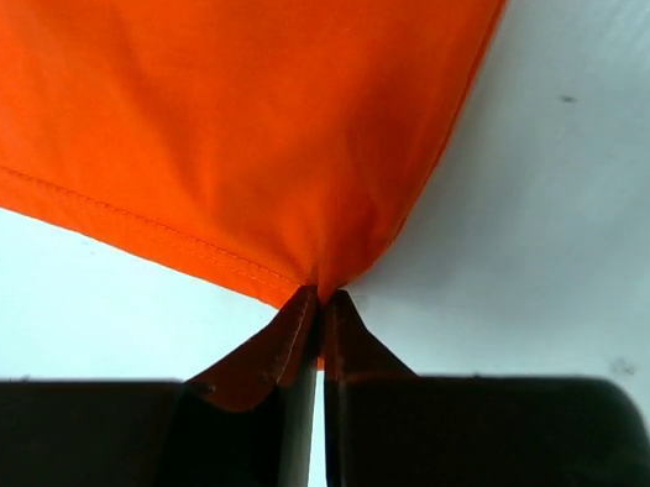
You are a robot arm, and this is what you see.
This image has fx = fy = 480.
[INFO] the spot at pixel x=35, y=155 depth from viewpoint (centimeters): 17.0
[INFO] the spot at pixel x=50, y=361 z distance from camera (centimeters): 27.6
[INFO] the spot at pixel x=330, y=203 rearward offset from the spot at pixel x=303, y=355 (centimeters): 3.4
[INFO] the spot at pixel x=565, y=188 camera range (centimeters): 11.0
